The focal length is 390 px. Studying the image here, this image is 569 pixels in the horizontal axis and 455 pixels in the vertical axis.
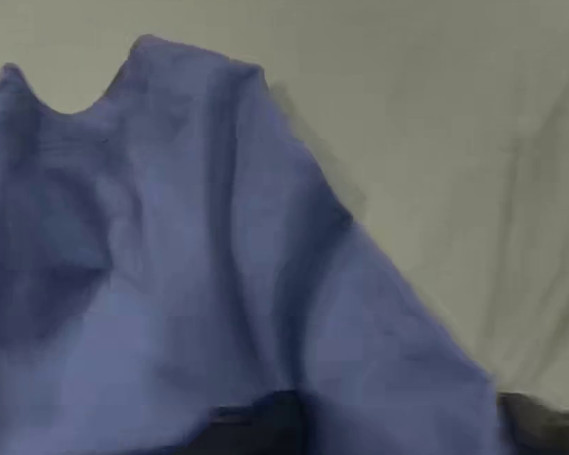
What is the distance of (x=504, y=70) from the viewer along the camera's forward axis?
0.131 m

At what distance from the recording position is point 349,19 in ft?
0.522

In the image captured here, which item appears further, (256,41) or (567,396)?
(256,41)

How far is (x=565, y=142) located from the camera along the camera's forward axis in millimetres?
114

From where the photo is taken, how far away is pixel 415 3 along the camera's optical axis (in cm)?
15.6

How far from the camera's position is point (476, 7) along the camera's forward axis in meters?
0.149

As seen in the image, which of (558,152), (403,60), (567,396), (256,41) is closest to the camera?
(567,396)

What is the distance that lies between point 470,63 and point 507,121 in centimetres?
3.2

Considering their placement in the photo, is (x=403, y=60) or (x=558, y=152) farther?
(x=403, y=60)

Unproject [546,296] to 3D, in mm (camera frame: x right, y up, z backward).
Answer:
(76, -21, -97)

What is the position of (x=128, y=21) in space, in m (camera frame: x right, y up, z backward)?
(-0.096, 0.113, -0.200)

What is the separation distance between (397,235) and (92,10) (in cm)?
24.1

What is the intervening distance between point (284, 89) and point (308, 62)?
20 mm

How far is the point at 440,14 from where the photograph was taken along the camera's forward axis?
0.151 meters

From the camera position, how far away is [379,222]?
0.390 feet

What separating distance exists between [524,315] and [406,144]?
0.069 m

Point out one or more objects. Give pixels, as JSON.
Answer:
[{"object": "shirt", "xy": [99, 305]}]

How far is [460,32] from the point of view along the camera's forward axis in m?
0.144
